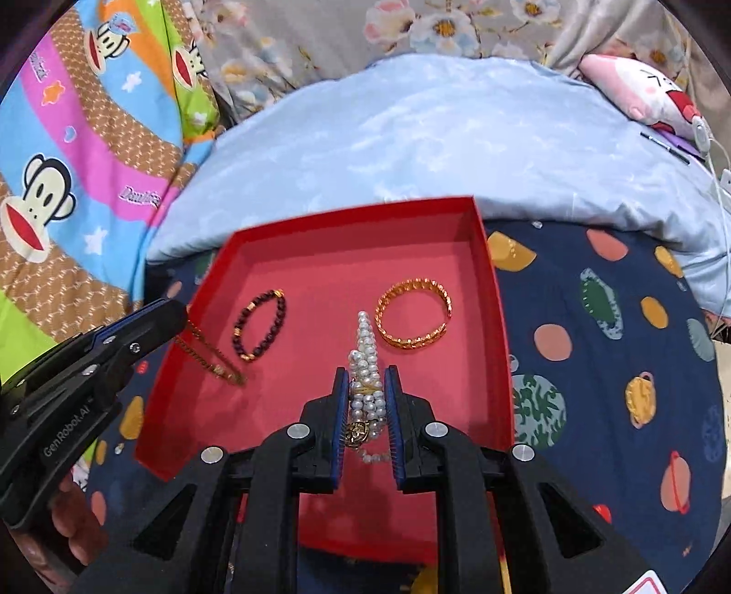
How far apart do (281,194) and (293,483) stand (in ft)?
1.07

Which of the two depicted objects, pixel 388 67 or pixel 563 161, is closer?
pixel 563 161

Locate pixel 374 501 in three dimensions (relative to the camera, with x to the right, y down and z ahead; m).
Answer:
(0.004, 0.115, 0.140)

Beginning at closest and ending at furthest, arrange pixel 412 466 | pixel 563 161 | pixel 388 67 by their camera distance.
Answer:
pixel 412 466 → pixel 563 161 → pixel 388 67

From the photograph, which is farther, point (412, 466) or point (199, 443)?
point (199, 443)

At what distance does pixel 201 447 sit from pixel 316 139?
18.29 inches

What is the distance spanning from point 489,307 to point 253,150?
0.54 m

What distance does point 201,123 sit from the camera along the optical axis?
24.97 inches

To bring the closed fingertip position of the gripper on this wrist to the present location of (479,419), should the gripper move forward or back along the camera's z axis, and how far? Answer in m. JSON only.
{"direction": "forward", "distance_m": 0.024}

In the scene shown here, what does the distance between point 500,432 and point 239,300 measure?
26.0 cm

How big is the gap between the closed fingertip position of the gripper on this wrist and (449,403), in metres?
0.07

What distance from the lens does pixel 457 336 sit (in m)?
0.19

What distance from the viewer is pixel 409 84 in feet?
1.86

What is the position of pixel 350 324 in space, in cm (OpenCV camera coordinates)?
(-1.3, 1.3, 22.1)

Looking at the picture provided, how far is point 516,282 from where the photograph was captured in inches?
7.98

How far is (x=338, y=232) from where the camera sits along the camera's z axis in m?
0.26

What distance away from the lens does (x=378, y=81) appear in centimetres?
64.1

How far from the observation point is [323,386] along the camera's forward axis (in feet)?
0.64

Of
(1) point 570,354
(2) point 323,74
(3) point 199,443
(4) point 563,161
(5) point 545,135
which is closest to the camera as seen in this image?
(1) point 570,354

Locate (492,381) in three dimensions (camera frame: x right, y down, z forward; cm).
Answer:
(7.7, 4.5, 15.8)

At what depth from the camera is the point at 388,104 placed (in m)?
0.47

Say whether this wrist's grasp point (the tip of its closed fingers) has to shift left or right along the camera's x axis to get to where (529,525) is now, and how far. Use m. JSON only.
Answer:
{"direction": "right", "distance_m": 0.036}

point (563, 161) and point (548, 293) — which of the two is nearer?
point (548, 293)

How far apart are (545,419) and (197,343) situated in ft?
0.91

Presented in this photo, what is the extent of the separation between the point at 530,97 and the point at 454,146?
0.39m

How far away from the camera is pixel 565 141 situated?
276 millimetres

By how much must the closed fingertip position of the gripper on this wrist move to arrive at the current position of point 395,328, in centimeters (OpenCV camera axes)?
(2.0, -2.1, 7.8)
